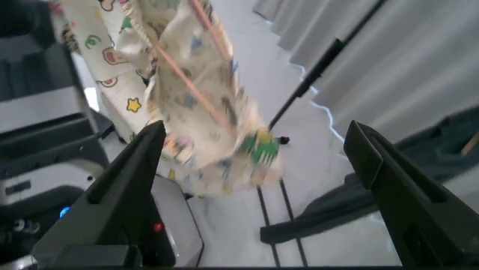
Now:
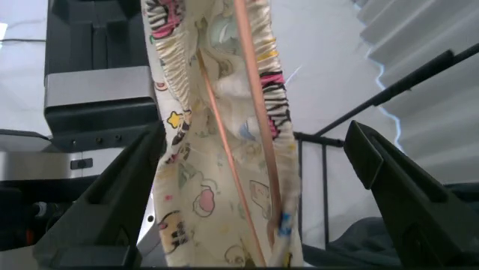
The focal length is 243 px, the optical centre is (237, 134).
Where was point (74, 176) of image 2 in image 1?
[12, 201]
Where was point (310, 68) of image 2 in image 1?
[242, 80]
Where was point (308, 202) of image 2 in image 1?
[270, 200]
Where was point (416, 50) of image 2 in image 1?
[324, 48]
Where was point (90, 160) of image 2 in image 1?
[28, 182]
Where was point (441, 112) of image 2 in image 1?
[356, 93]
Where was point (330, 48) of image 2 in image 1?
[255, 60]
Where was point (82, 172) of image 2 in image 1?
[20, 195]
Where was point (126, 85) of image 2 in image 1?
[54, 106]
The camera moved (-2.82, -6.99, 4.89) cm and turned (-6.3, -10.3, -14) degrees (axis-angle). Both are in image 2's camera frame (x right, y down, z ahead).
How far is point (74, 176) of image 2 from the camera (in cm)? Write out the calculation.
Same point in image 1: (12, 201)
Lens distortion: too large to triangulate
Depth ≈ 30.7 cm
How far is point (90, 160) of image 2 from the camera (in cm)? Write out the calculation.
Same point in image 1: (28, 182)
Lens distortion: too large to triangulate
Depth ≈ 31.7 cm
